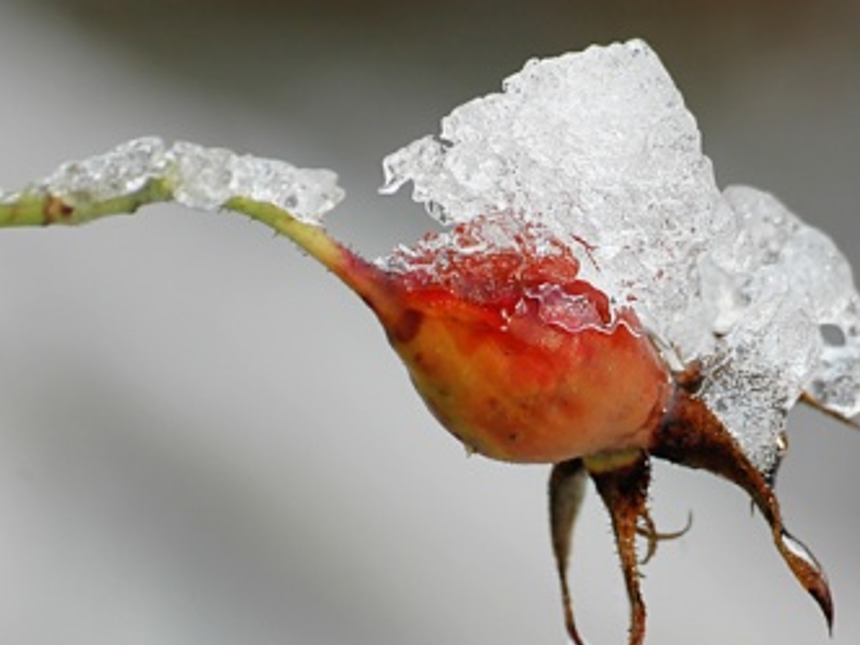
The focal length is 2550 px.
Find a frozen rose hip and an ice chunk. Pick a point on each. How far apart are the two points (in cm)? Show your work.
Frozen rose hip: pixel (521, 348), depth ~ 14.6 cm
Ice chunk: pixel (659, 234), depth ~ 15.1 cm
Gap in the image plane ~ 1.1 cm
Depth gap = 15.1 - 14.6 = 0.5 cm
Total distance = sqrt(gap in the image plane**2 + depth gap**2) = sqrt(1.1**2 + 0.5**2) = 1.2 cm
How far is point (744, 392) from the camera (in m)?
0.16
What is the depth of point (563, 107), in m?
0.15
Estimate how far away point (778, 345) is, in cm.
15.8
